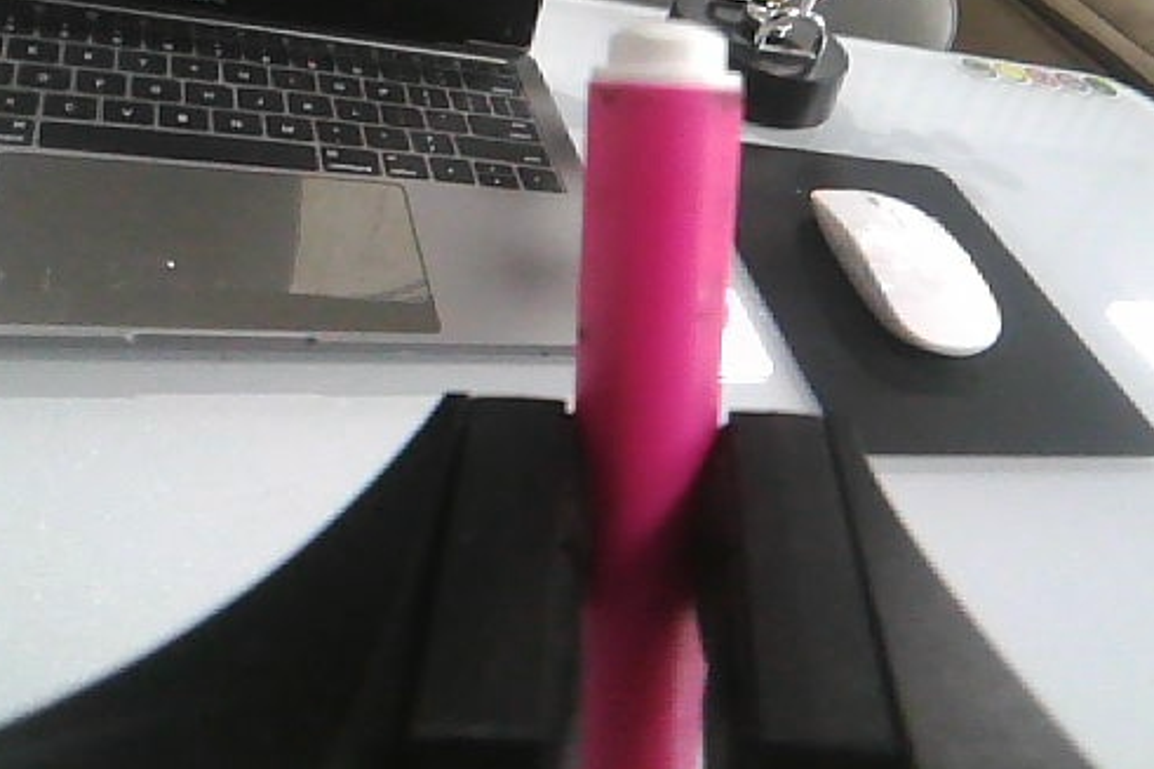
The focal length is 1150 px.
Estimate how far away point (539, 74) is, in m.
0.56
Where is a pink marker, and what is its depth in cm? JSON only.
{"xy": [663, 97], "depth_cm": 9.9}
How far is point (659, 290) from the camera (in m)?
0.10
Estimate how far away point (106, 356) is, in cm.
34.7
